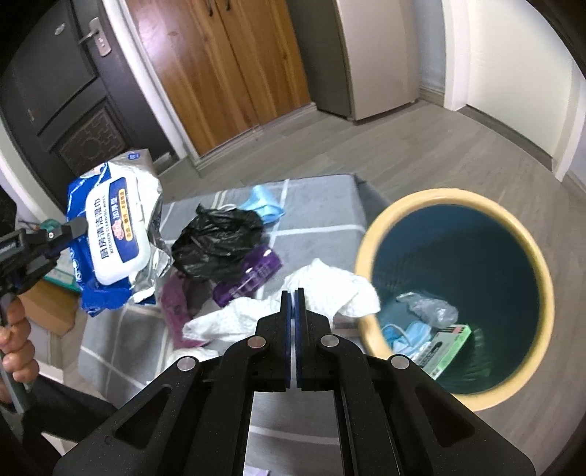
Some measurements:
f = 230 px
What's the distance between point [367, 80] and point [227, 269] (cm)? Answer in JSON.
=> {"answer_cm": 95.0}
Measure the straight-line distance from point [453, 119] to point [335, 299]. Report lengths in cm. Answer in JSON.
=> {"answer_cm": 124.4}
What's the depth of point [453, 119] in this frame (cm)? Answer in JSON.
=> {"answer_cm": 80.8}
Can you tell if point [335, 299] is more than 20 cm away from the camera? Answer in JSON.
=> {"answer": false}
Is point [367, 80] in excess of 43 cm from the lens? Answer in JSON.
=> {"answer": true}
